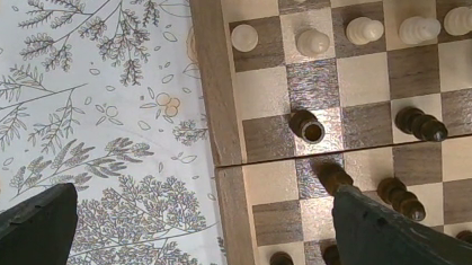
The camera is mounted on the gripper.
Query: Is there more horizontal room between the brown chessmen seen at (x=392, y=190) and the right edge of the photo than between it and the left edge?
Result: No
Query: If the pale pawn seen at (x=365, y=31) must end up exactly halfway across the photo, which way does it travel, left or right?
Result: Left
Query: The pale pawn would fall on which page of a book spread, right or left, if the image is printed as-is?
Result: Right
